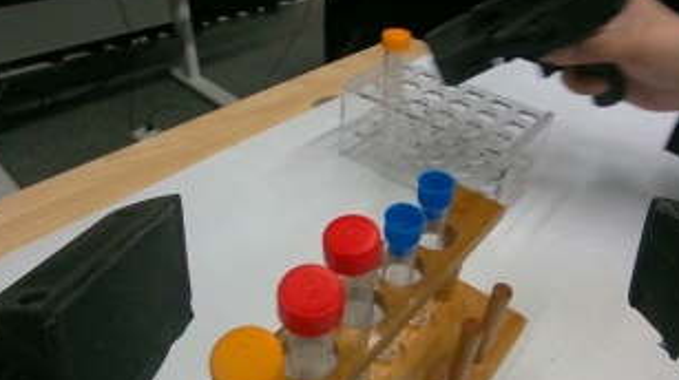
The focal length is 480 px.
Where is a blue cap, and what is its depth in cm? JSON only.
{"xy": [405, 219], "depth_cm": 19.2}
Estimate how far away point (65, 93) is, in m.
1.774
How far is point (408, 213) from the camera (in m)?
0.195
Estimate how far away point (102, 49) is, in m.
2.040
